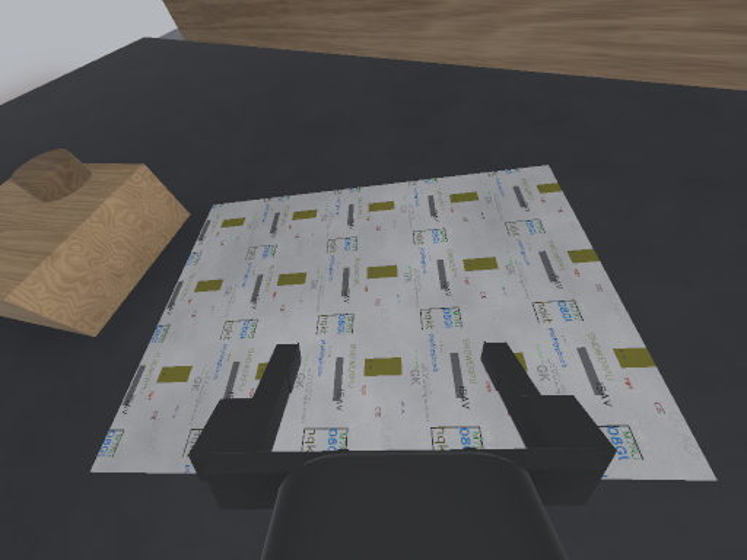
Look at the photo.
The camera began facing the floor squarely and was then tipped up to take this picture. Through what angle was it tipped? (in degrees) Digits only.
35
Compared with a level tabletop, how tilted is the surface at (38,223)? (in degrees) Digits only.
0
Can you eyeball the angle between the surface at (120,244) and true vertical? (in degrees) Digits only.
0
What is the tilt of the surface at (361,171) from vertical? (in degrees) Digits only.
90
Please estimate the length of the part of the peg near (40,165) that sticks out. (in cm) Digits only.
2
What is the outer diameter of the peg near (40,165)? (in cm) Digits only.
4
